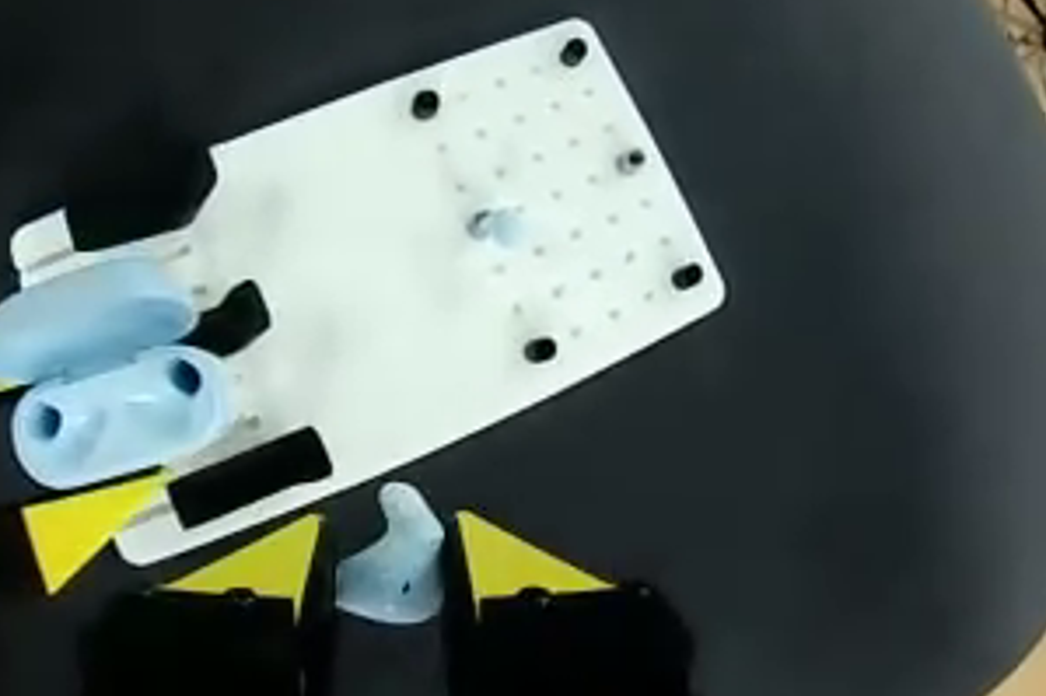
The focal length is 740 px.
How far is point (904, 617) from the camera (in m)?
0.312
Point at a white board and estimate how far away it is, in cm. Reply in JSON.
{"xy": [407, 316], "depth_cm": 31.2}
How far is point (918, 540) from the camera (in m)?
0.321
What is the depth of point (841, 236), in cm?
35.2
